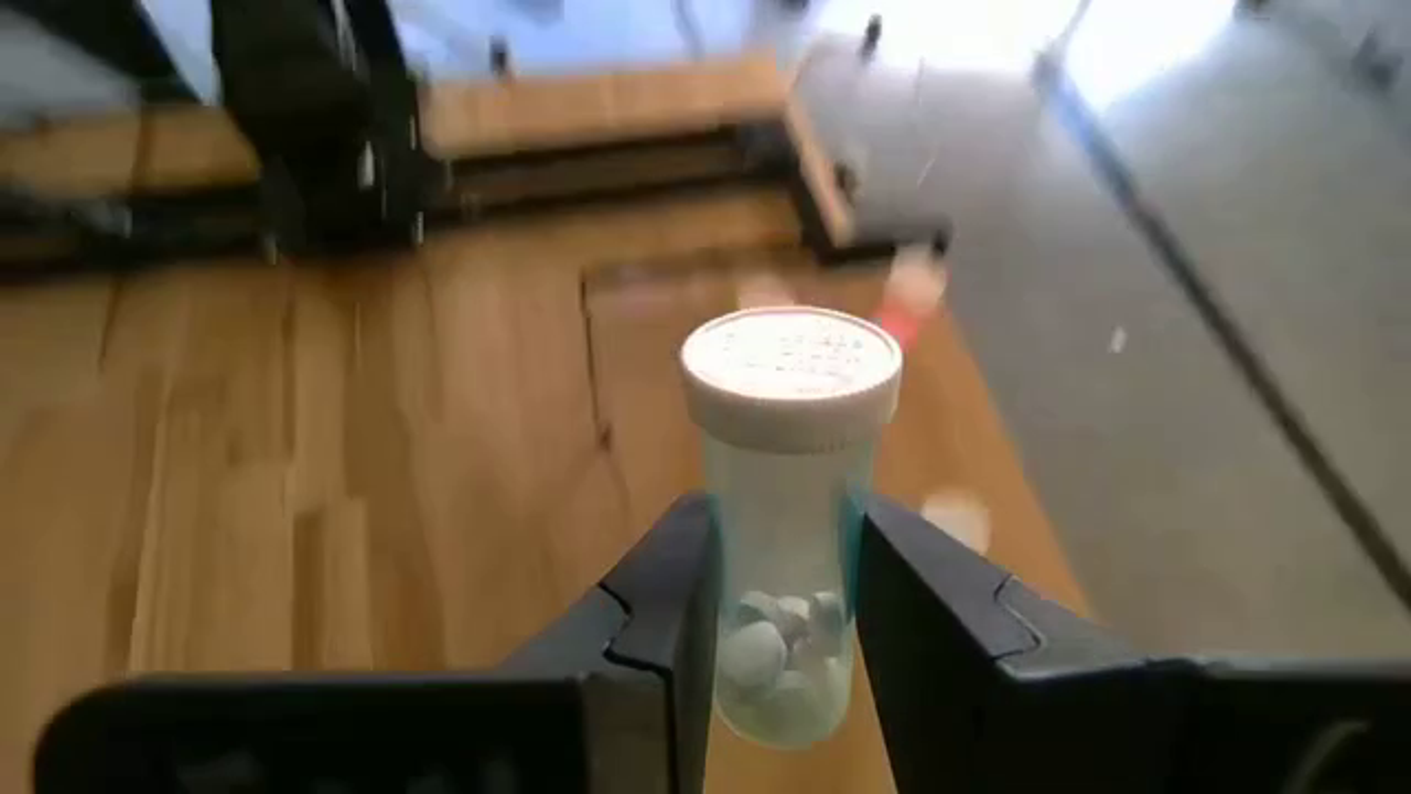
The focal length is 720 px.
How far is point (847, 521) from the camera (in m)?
0.092
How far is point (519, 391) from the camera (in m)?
0.521
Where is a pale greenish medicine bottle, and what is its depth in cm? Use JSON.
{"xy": [790, 367], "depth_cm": 8.5}
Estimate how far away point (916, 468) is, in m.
0.359
